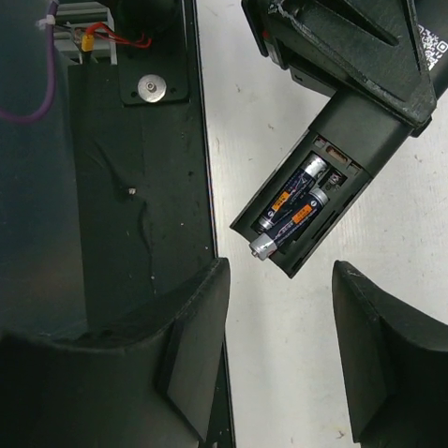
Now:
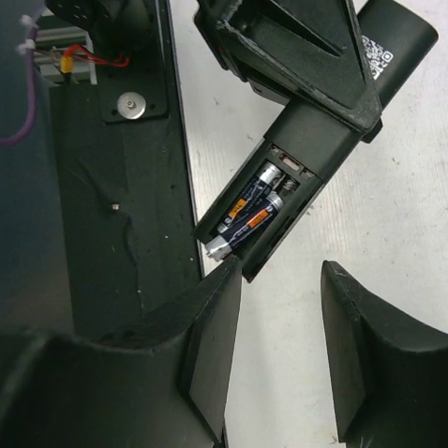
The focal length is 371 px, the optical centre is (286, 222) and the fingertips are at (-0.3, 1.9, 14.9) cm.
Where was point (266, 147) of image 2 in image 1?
[312, 138]
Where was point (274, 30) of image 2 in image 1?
[325, 16]
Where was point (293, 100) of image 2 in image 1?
[341, 90]
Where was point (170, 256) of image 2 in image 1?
[184, 243]
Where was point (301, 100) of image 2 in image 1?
[350, 91]
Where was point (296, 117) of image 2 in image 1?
[344, 108]
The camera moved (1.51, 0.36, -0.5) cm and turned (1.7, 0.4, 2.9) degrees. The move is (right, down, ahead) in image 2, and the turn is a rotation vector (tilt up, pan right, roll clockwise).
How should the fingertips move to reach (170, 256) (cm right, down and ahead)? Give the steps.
Same point in image 1: (184, 243)
Lens distortion: small, but the shift is too small to rely on once the turn is undone
Depth by eye ≈ 38.0 cm
Right of the camera = (x − centre x) × depth ÷ focal length = (170 − 286) × 38.0 ÷ 371 = -11.9 cm
Down from the camera = (y − centre y) × depth ÷ focal length = (256 − 222) × 38.0 ÷ 371 = 3.5 cm
Offset = (right, down, depth) − fingertips = (-11.9, 3.5, 38.0) − (-0.3, 1.9, 14.9) = (-11.6, 1.6, 23.1) cm
Between the fingers? no
